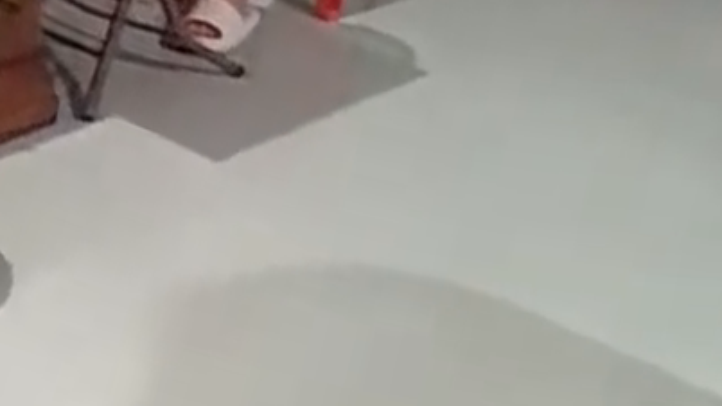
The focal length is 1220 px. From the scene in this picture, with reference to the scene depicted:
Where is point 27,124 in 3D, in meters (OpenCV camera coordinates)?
(-0.560, -0.130, 2.060)

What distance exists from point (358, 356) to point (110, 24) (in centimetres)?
90.5

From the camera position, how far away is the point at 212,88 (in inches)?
93.85

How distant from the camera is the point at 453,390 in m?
1.941

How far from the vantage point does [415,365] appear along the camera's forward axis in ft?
6.408

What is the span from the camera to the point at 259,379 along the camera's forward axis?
6.792 feet

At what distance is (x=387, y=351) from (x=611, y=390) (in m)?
0.372

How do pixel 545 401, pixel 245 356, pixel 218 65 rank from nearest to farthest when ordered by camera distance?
pixel 545 401, pixel 245 356, pixel 218 65

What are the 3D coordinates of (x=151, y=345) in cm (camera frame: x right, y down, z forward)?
(-35.5, 24.3, 206.4)

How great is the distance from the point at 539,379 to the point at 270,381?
1.563 ft

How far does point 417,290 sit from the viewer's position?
191.1 centimetres

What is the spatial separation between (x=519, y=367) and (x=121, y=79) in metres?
1.079

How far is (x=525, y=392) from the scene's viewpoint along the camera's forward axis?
6.130 feet

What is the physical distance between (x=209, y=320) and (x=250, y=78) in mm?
521

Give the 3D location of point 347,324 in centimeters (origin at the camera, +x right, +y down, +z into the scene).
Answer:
(-2.2, 20.1, 200.5)

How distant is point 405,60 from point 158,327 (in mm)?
724

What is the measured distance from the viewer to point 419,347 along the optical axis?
1929mm

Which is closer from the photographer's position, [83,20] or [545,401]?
[545,401]

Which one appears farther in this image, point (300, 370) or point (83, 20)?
point (83, 20)

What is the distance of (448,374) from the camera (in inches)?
76.08

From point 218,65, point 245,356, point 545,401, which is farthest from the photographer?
point 218,65

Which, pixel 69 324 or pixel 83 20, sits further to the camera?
pixel 83 20

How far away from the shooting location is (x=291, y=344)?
6.726 feet
